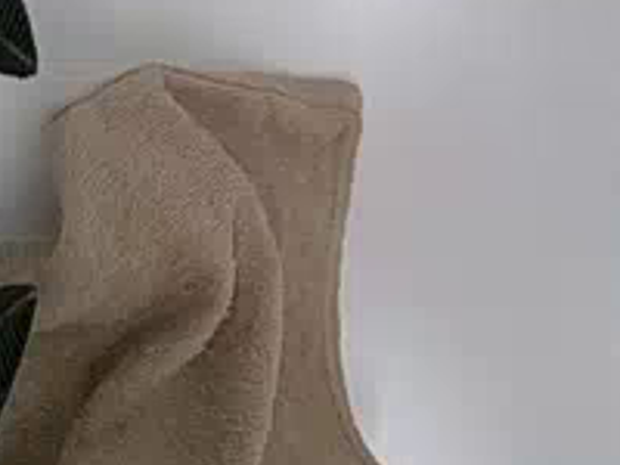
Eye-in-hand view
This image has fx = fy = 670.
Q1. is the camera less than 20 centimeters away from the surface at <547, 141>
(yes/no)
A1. No.

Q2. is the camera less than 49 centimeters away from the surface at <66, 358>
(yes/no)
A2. Yes.

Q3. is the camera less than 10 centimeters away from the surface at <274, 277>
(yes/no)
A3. No.

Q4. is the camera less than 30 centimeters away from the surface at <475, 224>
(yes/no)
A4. No.

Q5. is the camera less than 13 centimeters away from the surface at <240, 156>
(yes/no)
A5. No.

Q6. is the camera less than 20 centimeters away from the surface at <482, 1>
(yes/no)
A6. No.

